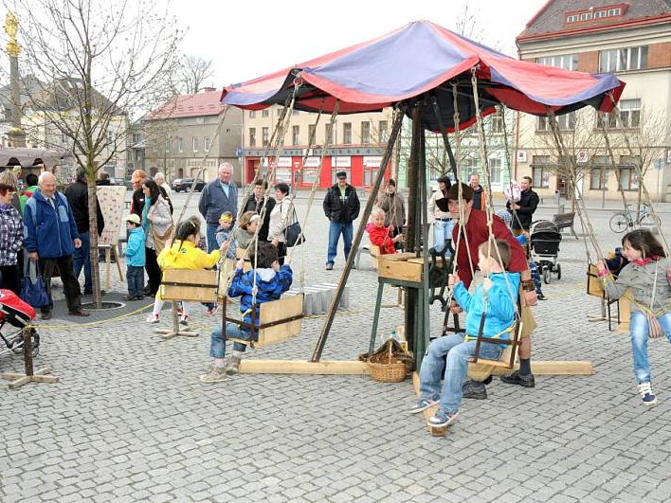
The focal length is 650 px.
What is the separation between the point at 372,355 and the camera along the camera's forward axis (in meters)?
6.35

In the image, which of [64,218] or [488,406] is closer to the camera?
[488,406]

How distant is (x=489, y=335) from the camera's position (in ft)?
15.7

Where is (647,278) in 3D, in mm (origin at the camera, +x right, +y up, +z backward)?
(2699, -238, -5672)

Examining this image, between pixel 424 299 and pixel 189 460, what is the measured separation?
2641mm

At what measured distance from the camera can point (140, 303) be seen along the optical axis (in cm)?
976

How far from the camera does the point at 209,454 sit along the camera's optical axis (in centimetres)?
456

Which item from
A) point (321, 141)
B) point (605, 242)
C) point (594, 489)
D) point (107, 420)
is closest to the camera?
point (594, 489)

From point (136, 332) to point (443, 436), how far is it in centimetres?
449

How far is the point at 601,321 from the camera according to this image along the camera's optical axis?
8.73 m

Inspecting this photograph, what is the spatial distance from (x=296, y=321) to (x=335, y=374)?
685 mm

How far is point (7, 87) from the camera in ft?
33.0

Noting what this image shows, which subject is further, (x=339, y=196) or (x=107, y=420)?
(x=339, y=196)

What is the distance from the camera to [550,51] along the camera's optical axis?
146 ft

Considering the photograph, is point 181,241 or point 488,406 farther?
point 181,241

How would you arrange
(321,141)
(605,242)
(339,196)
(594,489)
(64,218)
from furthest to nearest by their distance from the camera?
(321,141) > (605,242) > (339,196) > (64,218) > (594,489)

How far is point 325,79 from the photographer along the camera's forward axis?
538cm

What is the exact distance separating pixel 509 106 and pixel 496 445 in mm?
4002

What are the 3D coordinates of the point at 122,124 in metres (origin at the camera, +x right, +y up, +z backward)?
(-3.72, 2.22, -11.41)

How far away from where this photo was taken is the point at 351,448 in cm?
468

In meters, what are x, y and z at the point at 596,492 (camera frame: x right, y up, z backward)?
(1.61, -1.48, -4.04)

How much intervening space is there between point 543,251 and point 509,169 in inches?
110

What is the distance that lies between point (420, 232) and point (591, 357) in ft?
7.59
